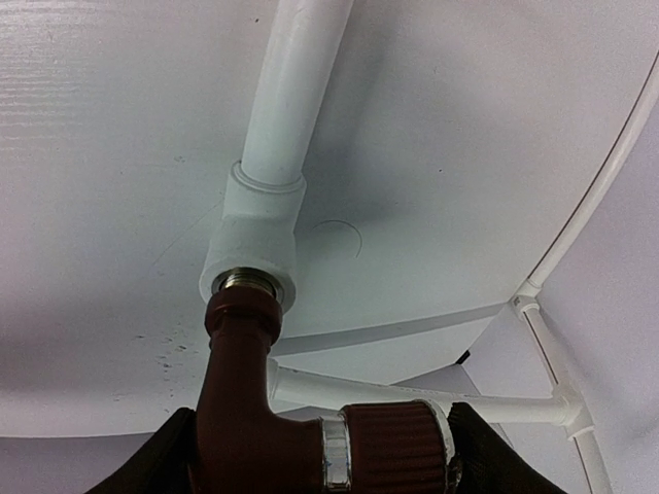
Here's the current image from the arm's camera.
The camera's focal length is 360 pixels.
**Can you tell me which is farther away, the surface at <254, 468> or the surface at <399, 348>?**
the surface at <399, 348>

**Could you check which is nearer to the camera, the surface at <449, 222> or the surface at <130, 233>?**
the surface at <130, 233>

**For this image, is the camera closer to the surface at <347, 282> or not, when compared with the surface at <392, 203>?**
no

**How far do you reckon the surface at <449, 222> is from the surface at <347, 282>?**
0.087 meters

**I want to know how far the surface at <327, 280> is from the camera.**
0.239 meters

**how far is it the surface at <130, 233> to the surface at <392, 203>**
0.149 meters

